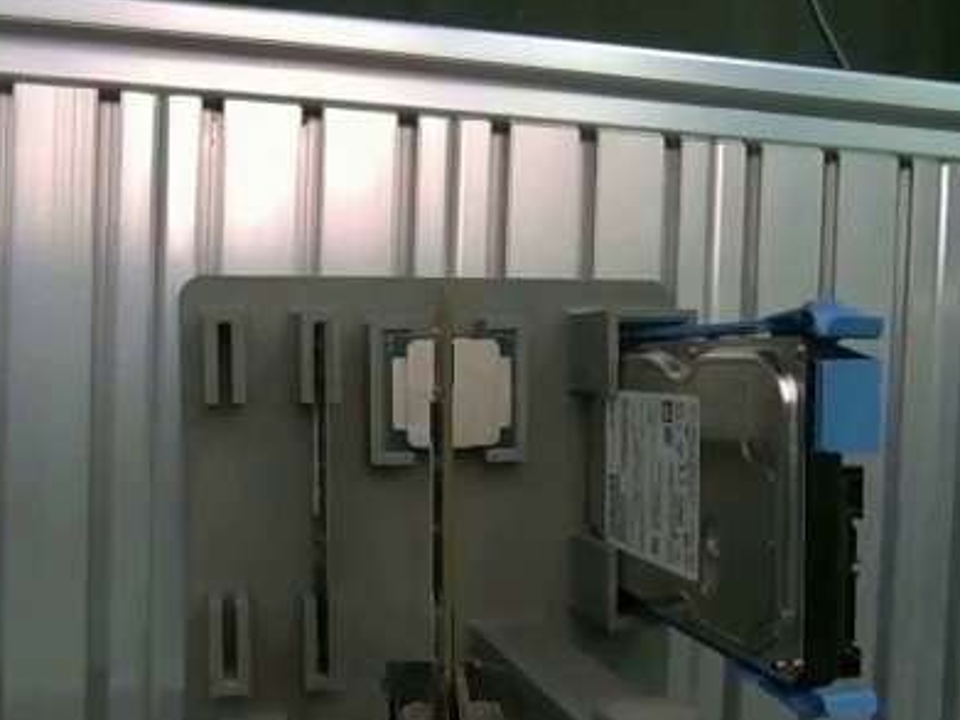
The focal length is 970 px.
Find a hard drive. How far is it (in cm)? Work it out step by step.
Pixel: (730, 517)
Edge pixels: (731, 340), (731, 654)
Size in pixels = 654 − 340 = 314 px
Actual size ≈ 9.9 cm
Distance from the camera = focal length × actual size / size in pixels = 970 × 9.9 / 314 = 30.6 cm
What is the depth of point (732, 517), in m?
0.299
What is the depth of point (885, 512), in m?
0.456
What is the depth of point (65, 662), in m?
0.379
